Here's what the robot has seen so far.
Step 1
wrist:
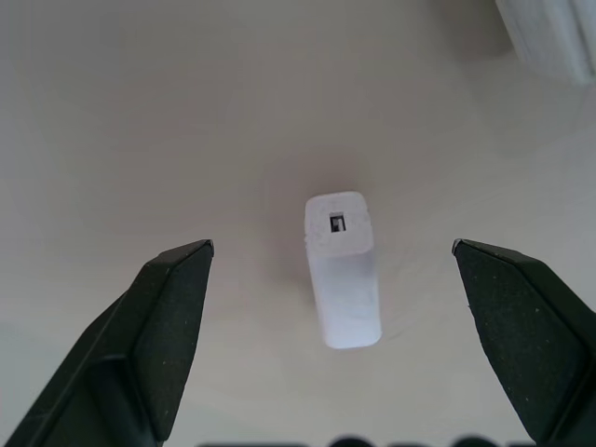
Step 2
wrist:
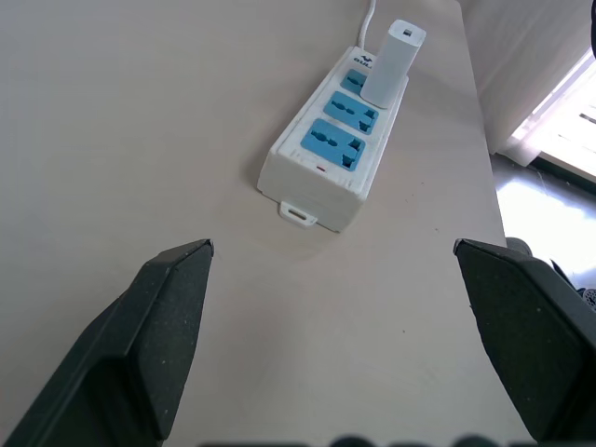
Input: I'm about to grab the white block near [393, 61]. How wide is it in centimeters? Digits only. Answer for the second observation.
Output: 2.1
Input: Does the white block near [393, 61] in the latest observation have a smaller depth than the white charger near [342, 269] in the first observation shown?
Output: No
